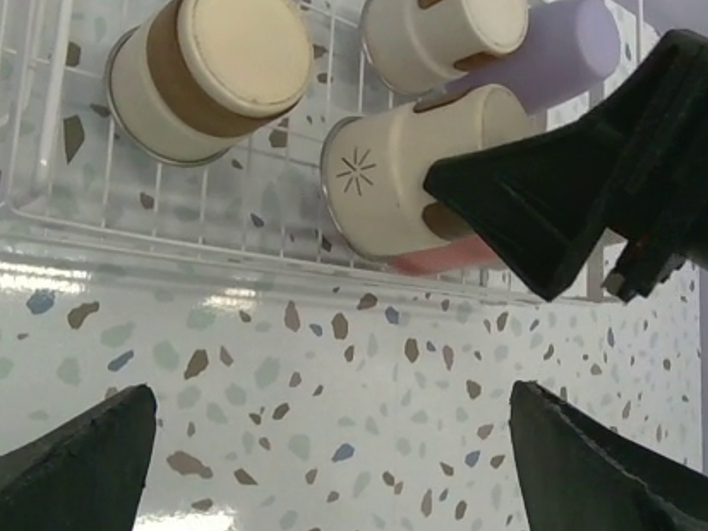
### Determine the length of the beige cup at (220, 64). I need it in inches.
4.2 in

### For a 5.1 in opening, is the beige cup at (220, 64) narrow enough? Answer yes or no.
Yes

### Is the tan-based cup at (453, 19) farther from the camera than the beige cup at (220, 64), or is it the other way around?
The tan-based cup

